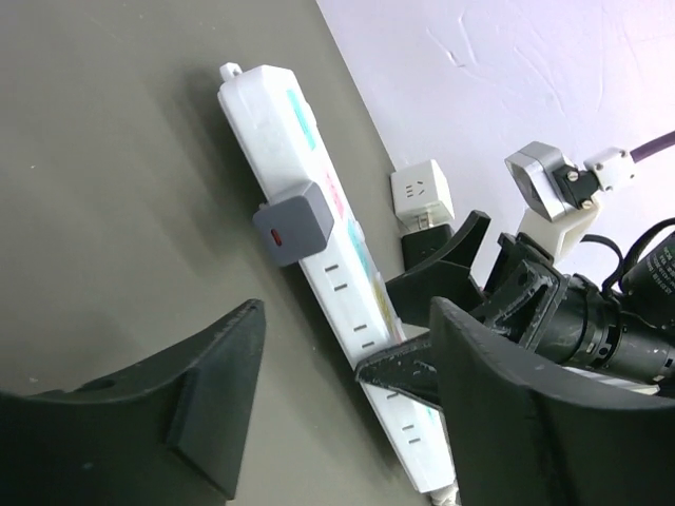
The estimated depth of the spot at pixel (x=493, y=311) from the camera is 223 millimetres.
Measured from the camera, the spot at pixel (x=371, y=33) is 503 millimetres away.
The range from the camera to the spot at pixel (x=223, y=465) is 102 millimetres.
